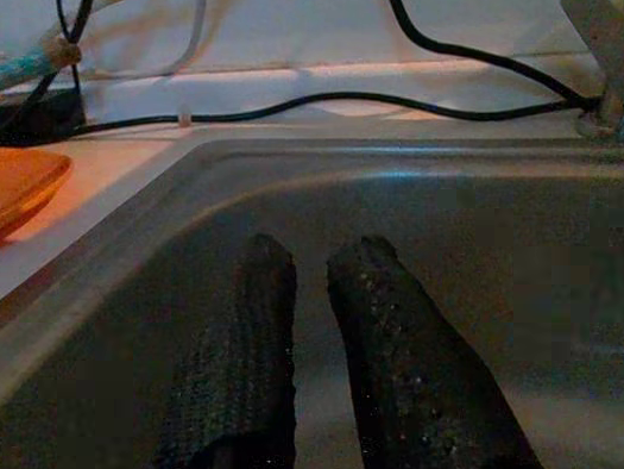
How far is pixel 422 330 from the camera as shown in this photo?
6.9 cm

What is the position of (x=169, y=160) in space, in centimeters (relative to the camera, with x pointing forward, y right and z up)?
(31.4, -9.6, 5.0)

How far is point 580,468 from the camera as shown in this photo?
30.1 centimetres

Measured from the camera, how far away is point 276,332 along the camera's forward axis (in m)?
0.072

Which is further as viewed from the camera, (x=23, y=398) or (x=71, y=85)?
(x=71, y=85)

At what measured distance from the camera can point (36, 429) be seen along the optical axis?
6.20 inches

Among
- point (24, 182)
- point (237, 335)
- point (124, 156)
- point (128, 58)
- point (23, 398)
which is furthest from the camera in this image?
point (128, 58)

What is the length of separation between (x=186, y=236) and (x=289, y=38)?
0.611 feet

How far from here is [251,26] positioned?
35.0cm

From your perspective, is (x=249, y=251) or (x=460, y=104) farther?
(x=460, y=104)

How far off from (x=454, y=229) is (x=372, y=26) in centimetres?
15.6

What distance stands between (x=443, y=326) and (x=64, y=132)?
40.1 centimetres

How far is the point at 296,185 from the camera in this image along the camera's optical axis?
27.9cm

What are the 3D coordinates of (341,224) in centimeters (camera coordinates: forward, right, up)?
(28.4, 1.7, 0.6)

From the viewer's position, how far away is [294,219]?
27.9 cm

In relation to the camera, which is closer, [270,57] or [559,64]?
[559,64]

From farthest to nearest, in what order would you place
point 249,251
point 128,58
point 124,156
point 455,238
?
point 128,58
point 124,156
point 455,238
point 249,251

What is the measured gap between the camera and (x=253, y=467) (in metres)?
0.059

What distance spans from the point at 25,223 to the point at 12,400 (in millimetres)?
123

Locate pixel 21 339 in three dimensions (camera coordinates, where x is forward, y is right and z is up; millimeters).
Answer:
(164, -103, -37)

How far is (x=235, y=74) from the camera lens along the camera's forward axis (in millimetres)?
368

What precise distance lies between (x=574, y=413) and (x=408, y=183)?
7.34 inches

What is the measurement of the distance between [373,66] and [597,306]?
0.210m
